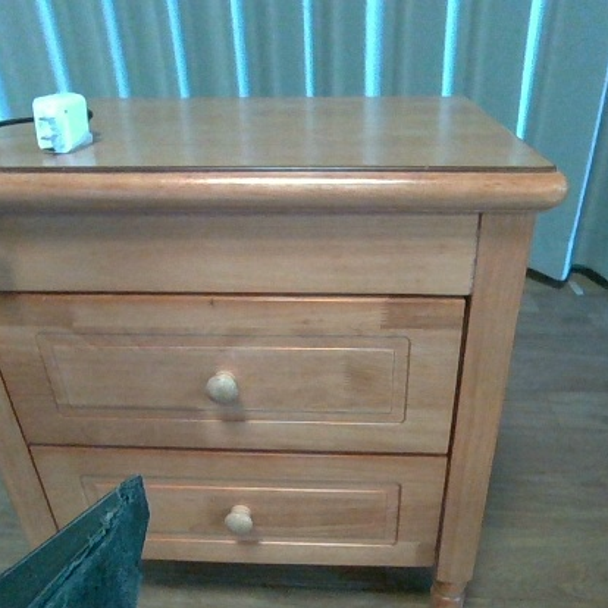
Prompt: Robot, how far are your fingertips from the knob seen at 222,385?
Options: 9.4 in | 6.1 in | 14.4 in
Response: 14.4 in

